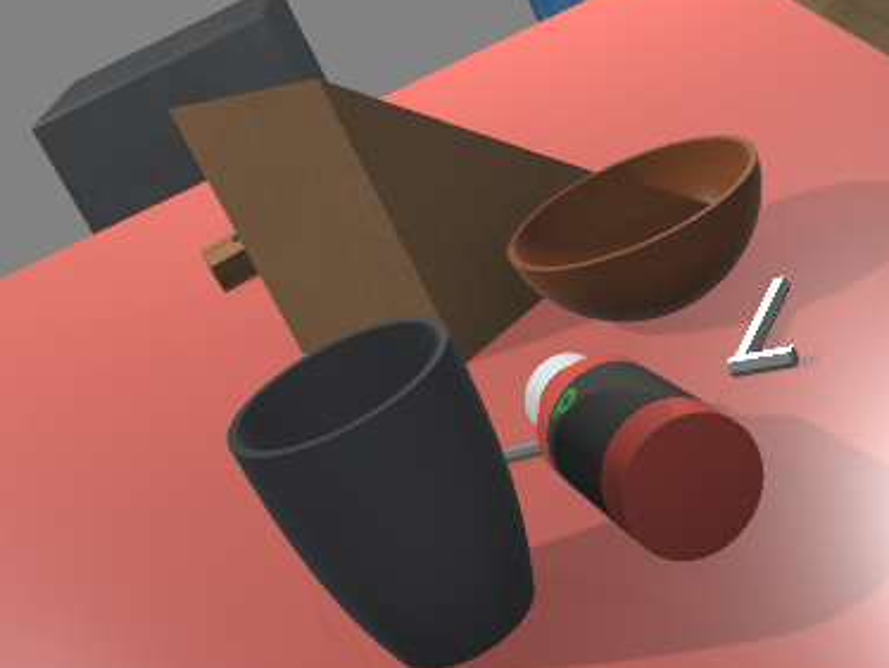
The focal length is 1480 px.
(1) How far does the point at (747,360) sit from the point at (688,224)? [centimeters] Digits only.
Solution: 6.0
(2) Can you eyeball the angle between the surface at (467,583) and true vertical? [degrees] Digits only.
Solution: 11
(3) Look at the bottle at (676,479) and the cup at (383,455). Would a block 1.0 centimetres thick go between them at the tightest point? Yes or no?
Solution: Yes.
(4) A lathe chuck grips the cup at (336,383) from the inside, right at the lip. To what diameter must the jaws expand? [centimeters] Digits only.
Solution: 6.5
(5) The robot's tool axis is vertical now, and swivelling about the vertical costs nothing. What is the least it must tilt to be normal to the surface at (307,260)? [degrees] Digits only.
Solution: 90
